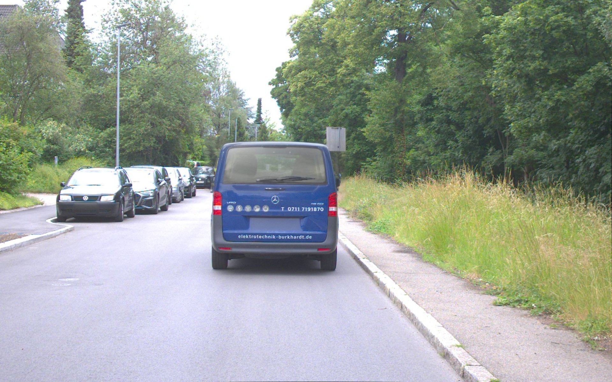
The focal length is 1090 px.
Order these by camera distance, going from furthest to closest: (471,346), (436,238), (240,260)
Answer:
(436,238) > (240,260) > (471,346)

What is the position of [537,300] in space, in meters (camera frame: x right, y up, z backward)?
(2.50, -1.21, -11.71)

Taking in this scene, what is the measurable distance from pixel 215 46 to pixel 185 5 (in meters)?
4.03

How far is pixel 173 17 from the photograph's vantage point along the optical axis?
237ft

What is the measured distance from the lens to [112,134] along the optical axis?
68267 millimetres

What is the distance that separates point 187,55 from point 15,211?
40278 millimetres

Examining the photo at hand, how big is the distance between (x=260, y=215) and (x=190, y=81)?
199 feet

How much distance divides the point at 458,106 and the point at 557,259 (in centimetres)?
4726

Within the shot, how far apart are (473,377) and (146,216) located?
25536 millimetres

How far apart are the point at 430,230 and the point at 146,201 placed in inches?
572

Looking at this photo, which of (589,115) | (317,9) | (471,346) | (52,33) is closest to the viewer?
(471,346)

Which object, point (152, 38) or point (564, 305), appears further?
point (152, 38)

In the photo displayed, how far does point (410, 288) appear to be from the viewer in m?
13.4

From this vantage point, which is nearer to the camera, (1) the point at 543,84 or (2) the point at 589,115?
(2) the point at 589,115

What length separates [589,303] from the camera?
1039 cm

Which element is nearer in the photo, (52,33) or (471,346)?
(471,346)

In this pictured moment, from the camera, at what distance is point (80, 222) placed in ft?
93.1

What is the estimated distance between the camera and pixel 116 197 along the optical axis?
2862 centimetres

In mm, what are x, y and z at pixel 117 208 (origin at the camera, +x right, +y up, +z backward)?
(-4857, -551, -28431)

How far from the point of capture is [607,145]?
36.1 m

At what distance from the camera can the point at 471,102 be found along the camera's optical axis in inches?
2095

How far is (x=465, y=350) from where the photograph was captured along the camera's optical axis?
28.6 feet

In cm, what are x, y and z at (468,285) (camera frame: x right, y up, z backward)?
(215, -127, -1425)
